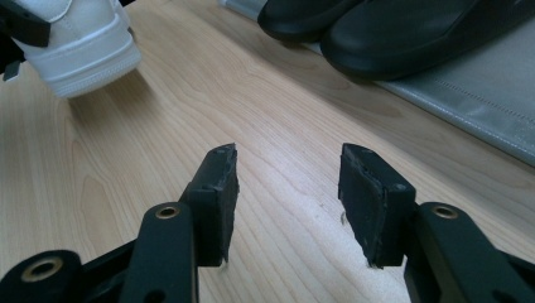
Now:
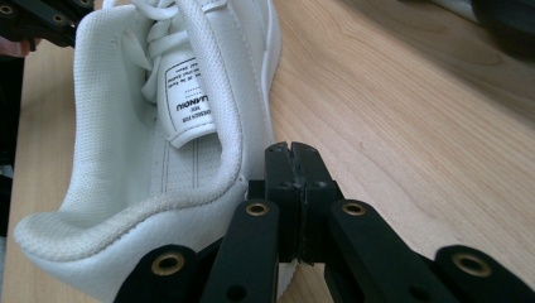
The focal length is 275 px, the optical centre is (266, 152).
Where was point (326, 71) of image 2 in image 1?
[234, 101]
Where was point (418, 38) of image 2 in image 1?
[298, 73]
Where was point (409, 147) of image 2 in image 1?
[290, 149]
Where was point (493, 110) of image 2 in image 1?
[343, 118]
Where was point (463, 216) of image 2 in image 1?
[323, 190]
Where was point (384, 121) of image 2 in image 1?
[274, 133]
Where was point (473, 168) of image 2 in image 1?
[330, 158]
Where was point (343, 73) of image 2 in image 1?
[247, 102]
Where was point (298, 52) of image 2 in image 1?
[214, 88]
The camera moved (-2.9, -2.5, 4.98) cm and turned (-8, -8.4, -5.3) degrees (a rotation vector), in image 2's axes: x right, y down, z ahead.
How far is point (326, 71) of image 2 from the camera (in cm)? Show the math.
Match in image 1: (234, 101)
Lens distortion: small
Without the rotation = (234, 101) rotated by (8, 8.4, 5.3) degrees = (281, 59)
Shift in x = 281 - 326 = -45 px
Pixels from centre = 281 - 266 = 15 px
Depth = (focal length · move right - pixels from centre · move ahead) / shift = (275 · (-2.9) - 15 · 4.98) / (-45) = (-797.5 - 74.7) / (-45) = -872.2 / (-45) = 19.4 cm
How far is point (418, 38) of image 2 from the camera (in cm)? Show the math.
Match in image 1: (298, 73)
Lens distortion: small
Without the rotation = (298, 73) rotated by (8, 8.4, 5.3) degrees = (352, 32)
Shift in x = 352 - 418 = -66 px
Pixels from centre = 352 - 266 = 86 px
Depth = (focal length · move right - pixels from centre · move ahead) / shift = (275 · (-2.9) - 86 · 4.98) / (-66) = (-797.5 - 428.28) / (-66) = -1225.78 / (-66) = 18.6 cm
